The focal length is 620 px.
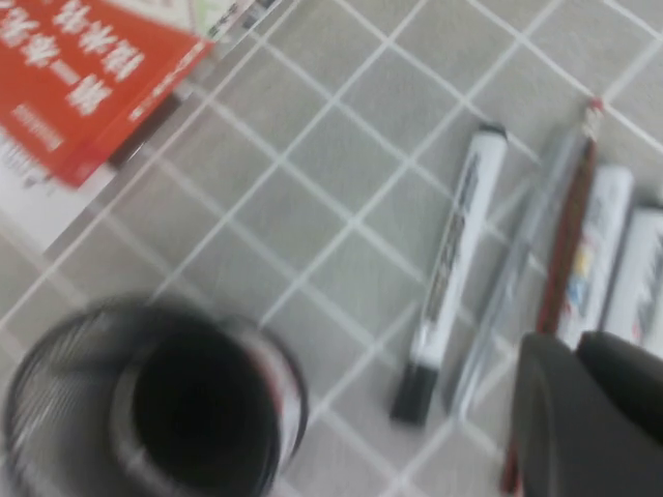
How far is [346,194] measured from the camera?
0.974 ft

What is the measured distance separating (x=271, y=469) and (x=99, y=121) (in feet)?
0.603

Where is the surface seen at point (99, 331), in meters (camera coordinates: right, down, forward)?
(-0.079, 0.027, 0.222)

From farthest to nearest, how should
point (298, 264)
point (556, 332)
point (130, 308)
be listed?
point (298, 264) → point (556, 332) → point (130, 308)

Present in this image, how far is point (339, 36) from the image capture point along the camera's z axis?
30.3 centimetres

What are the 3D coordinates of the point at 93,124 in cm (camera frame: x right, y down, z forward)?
(-10.7, -6.1, 29.3)

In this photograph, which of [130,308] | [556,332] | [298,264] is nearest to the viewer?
[130,308]

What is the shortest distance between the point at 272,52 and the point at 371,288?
12.5 centimetres

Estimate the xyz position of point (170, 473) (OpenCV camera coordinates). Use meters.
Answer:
(-0.068, 0.098, 0.283)

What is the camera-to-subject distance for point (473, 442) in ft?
0.923

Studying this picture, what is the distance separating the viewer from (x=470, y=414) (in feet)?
0.927

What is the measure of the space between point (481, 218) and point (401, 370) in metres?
0.077

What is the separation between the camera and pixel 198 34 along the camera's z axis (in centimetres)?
29.3

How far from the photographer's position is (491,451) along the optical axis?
0.280m

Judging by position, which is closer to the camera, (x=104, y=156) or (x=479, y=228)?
(x=479, y=228)

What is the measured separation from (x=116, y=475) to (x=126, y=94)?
16.9cm

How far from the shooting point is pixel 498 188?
290 millimetres

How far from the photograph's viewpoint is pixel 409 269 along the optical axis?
29.1cm

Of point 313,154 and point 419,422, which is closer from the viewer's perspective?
point 419,422

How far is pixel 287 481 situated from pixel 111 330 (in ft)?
0.375

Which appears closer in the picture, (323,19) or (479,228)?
(479,228)

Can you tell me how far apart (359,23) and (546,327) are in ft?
0.548

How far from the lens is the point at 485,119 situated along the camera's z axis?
11.54 inches
